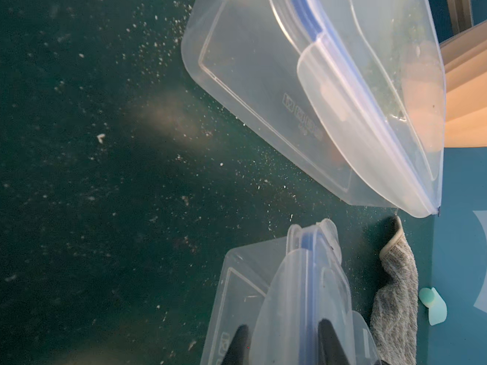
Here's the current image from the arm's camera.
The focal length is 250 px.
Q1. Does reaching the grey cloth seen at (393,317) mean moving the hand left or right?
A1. right

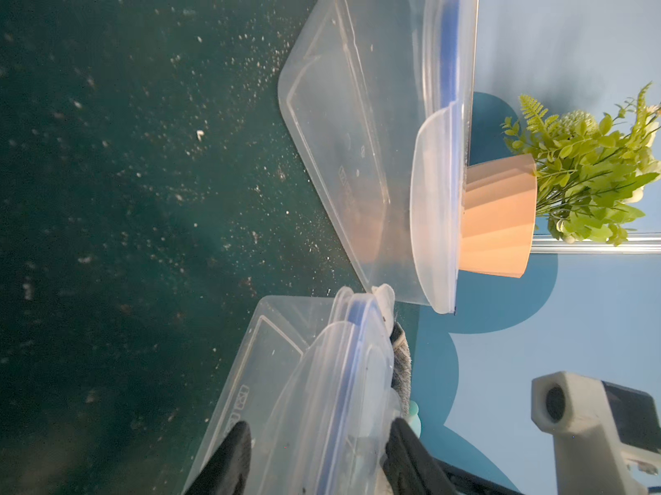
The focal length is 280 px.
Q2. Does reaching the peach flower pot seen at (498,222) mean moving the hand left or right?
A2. right

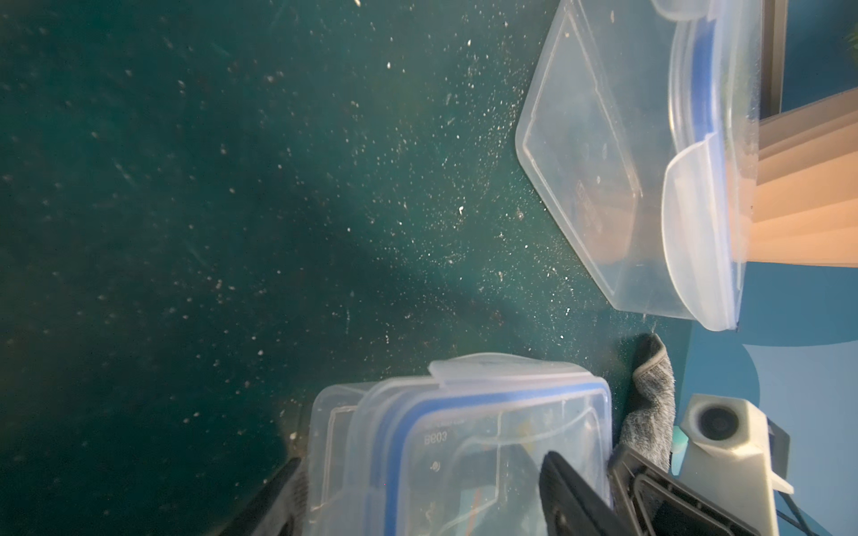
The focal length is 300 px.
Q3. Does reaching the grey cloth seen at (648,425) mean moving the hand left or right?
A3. right

